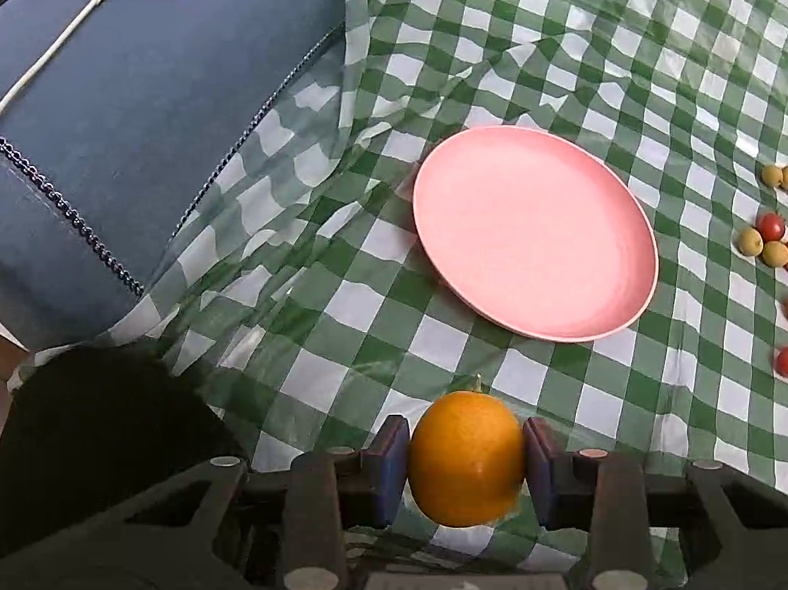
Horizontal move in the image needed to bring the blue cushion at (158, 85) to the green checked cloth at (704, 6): right.
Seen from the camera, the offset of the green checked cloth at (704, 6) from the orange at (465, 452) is 11.5 inches right, 15.8 inches up and 15.7 inches forward.
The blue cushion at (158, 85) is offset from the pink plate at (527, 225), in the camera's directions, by 8.2 inches left, 2.2 inches up and 7.0 inches back.
